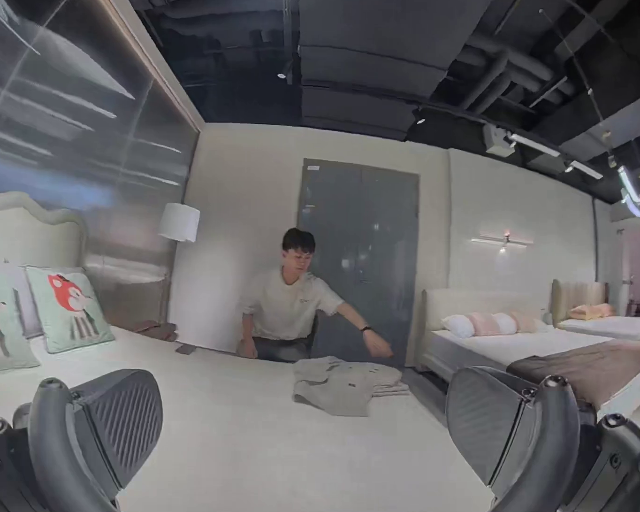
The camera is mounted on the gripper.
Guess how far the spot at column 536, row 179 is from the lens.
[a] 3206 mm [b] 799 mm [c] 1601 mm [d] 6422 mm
a
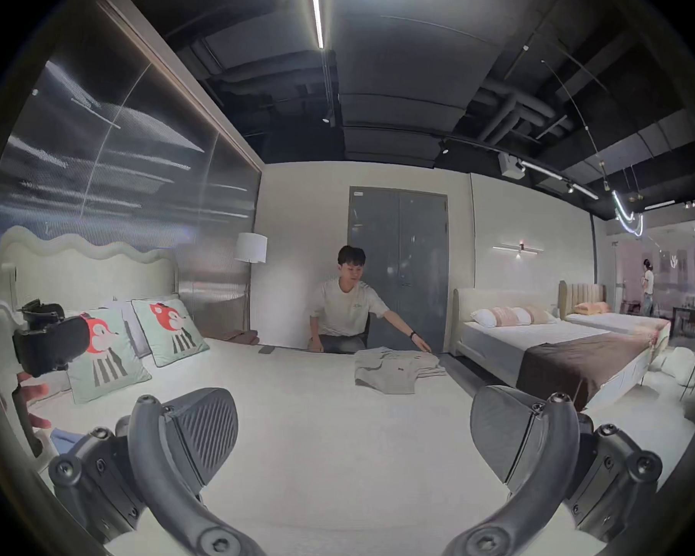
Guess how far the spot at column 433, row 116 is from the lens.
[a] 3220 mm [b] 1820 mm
b
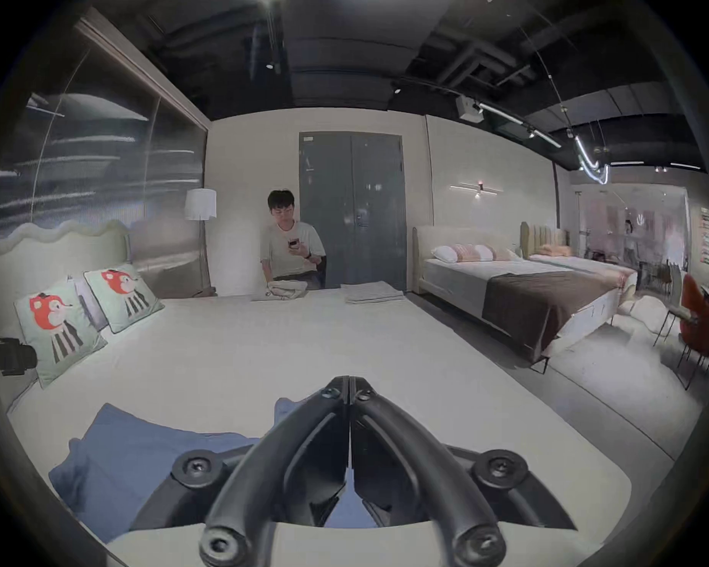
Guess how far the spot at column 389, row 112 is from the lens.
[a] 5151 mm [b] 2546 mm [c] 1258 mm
b
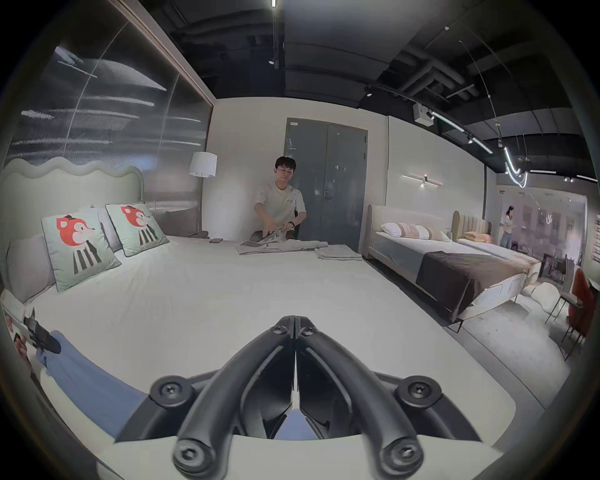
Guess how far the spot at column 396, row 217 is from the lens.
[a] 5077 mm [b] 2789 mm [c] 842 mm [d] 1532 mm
b
